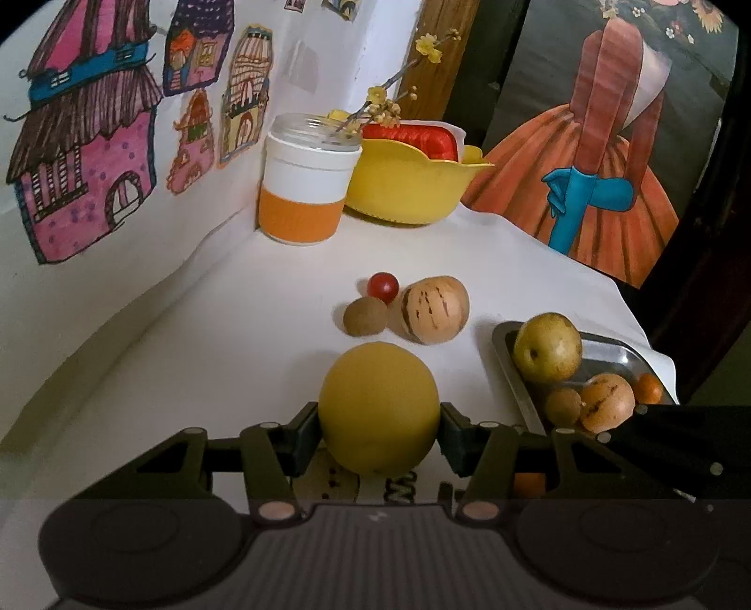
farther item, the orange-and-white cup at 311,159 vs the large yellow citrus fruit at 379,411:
The orange-and-white cup
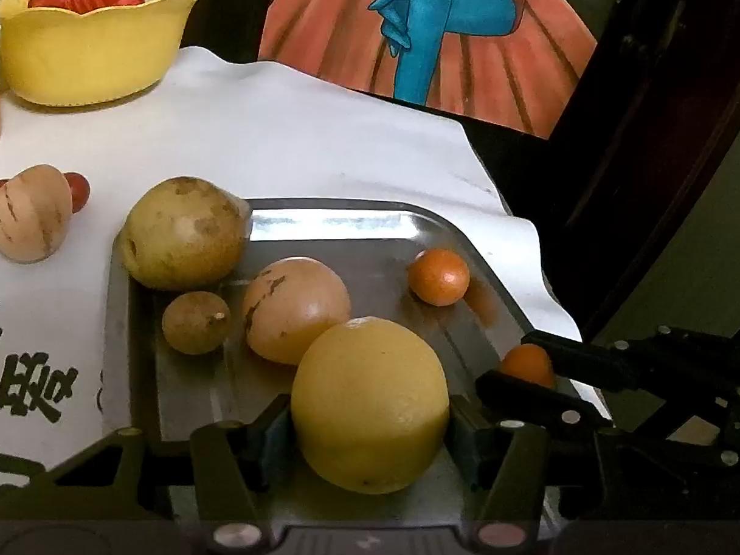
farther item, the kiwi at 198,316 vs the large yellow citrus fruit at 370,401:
The kiwi
